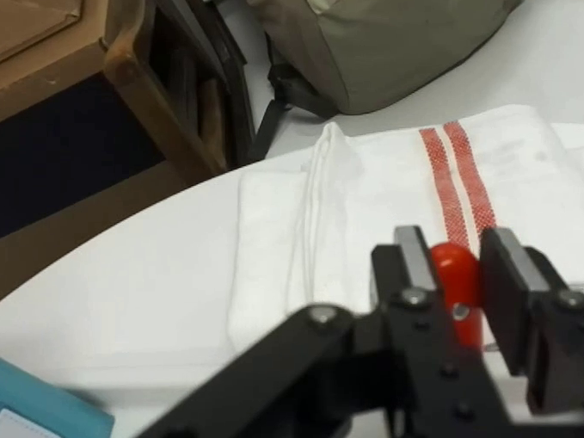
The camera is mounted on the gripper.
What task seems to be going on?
Moving a small red object

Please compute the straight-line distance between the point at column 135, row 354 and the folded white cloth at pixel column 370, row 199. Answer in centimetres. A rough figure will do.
19

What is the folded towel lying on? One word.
Table

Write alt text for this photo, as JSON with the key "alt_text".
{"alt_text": "A black robot gripper holding a small red object above a white table, with household items nearby."}

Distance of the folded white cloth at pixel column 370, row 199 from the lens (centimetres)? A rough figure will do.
33

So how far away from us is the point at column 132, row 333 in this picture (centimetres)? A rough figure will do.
44

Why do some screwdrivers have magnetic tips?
A magnetic tip holds steel screws in place so they are easier to position and less likely to drop.

